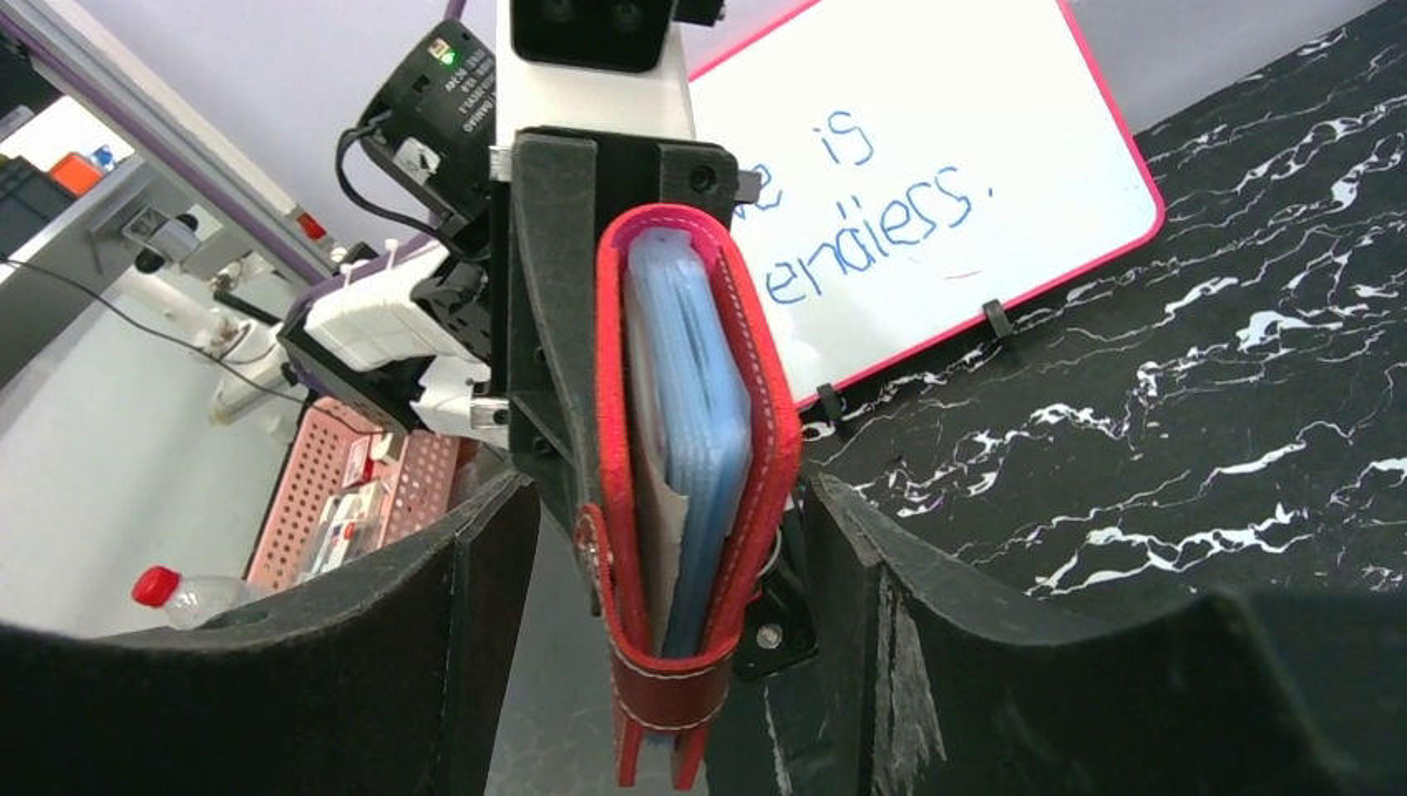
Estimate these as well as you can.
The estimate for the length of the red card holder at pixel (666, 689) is 9 centimetres.
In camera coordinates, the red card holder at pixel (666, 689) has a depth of 12 centimetres.
